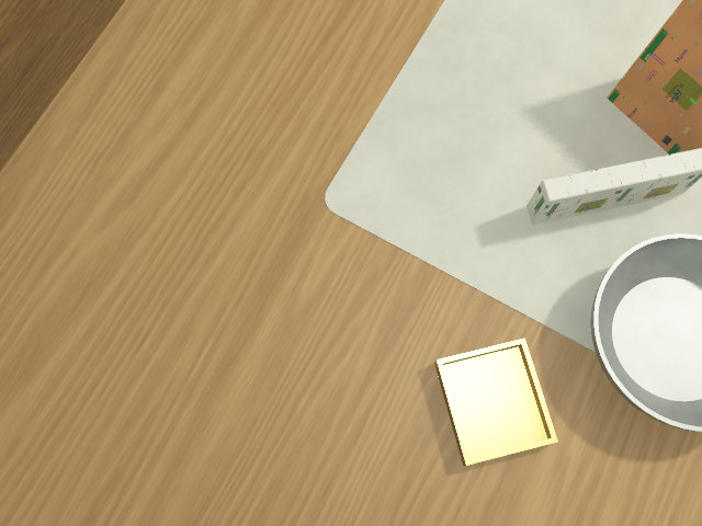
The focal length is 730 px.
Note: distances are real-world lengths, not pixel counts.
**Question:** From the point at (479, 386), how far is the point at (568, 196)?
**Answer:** 0.158 meters

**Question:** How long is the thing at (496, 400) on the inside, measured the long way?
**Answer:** 0.071 meters

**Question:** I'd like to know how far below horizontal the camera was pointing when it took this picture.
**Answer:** 73°

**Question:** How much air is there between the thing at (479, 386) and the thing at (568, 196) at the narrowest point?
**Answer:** 0.097 meters

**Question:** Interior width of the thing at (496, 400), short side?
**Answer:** 0.062 meters

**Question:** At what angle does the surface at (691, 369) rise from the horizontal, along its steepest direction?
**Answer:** 0°

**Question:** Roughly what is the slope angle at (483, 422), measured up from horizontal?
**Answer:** 0°

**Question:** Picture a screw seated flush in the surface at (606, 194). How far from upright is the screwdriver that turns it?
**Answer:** 89°

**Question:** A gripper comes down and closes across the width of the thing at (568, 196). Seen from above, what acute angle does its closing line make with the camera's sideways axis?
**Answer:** 77°

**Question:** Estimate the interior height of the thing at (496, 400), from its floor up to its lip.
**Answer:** 0.011 meters

